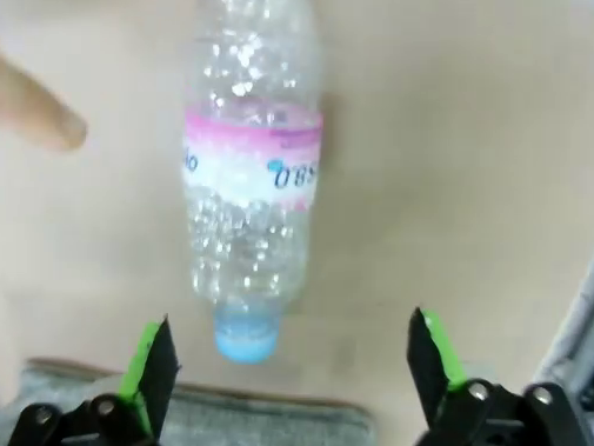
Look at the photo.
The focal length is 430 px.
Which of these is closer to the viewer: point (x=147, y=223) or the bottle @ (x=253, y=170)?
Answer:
It's the bottle @ (x=253, y=170).
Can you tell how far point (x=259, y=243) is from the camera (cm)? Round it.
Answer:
Roughly 17 cm.
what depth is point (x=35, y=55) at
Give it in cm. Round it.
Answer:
Point (x=35, y=55) sits about 18 cm away.
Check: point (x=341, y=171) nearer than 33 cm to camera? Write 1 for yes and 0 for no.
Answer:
1
